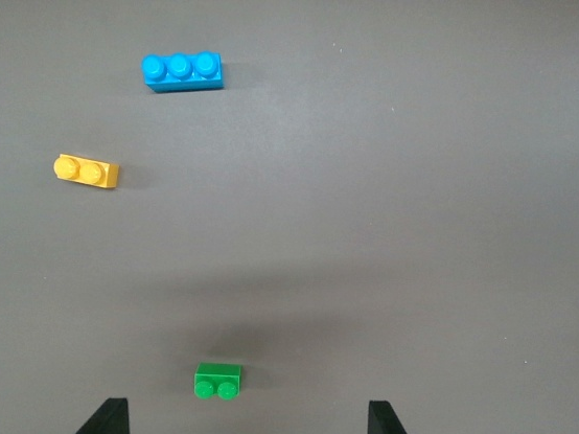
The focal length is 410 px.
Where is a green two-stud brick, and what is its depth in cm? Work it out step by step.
Location: (218, 382)
Endpoints: (194, 380), (239, 382)
Span in pixels = √((239 − 194)² + (382 − 380)²) = 45 px
Physical span ≈ 6.2 cm
Depth = focal length × physical span ÷ span in pixels = 410 × 6.2 ÷ 45 = 56.5 cm
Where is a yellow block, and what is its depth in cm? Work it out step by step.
Location: (86, 170)
Endpoints: (83, 184), (88, 159)
Span in pixels = √((88 − 83)² + (184 − 159)²) = 25 px
Physical span ≈ 3.3 cm
Depth = focal length × physical span ÷ span in pixels = 410 × 3.3 ÷ 25 = 54.1 cm
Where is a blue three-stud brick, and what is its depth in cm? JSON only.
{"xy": [181, 71], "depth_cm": 48.0}
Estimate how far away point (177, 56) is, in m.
0.477
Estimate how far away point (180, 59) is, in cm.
47.7
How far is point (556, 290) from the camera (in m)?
0.599
